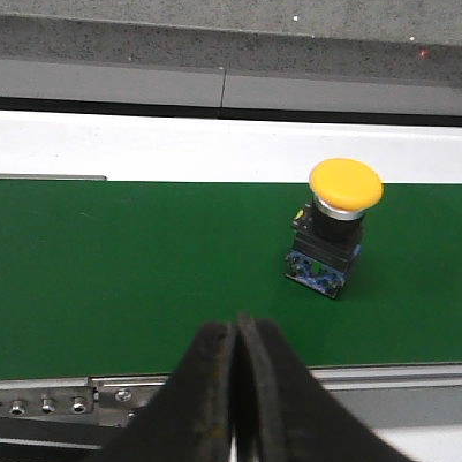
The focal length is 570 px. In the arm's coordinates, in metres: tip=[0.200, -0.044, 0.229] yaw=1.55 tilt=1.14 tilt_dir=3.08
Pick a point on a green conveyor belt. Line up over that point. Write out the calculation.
Green conveyor belt: at (89, 277)
Spot straight below the gripper: below the picture
Gap right in the picture ≈ -0.064 m
Gap up in the picture ≈ 0.153 m
Picture right, in the arm's axes = (cos(yaw), sin(yaw)) = (cos(1.55), sin(1.55)) = (0.021, 1.000)
Picture up, in the arm's axes = (-sin(yaw), cos(yaw)) = (-1.000, 0.021)
Move = gap right * picture right + gap up * picture up = -0.064 * (0.021, 1.000) + 0.153 * (-1.000, 0.021) = (-0.154, -0.061) m
Target = tip + move = (0.200, -0.044) + (-0.154, -0.061) = (0.046, -0.105) m
Length of the move = sqrt((-0.154)^2 + (-0.061)^2) = 0.166 m
Lined up before moving (within 0.02 m)? 0.166 >= 0.02, so no
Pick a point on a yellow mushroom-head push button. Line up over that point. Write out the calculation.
Yellow mushroom-head push button: at (345, 187)
Spot straight below the gripper: below the picture
Gap right in the picture ≈ 0.070 m
Gap up in the picture ≈ 0.171 m
Picture right, in the arm's axes = (cos(yaw), sin(yaw)) = (cos(1.55), sin(1.55)) = (0.021, 1.000)
Picture up, in the arm's axes = (-sin(yaw), cos(yaw)) = (-1.000, 0.021)
Move = gap right * picture right + gap up * picture up = 0.070 * (0.021, 1.000) + 0.171 * (-1.000, 0.021) = (-0.170, 0.074) m
Target = tip + move = (0.200, -0.044) + (-0.170, 0.074) = (0.030, 0.030) m
Length of the move = sqrt((-0.170)^2 + 0.074^2) = 0.185 m
Lined up before moving (within 0.02 m)? 0.185 >= 0.02, so no
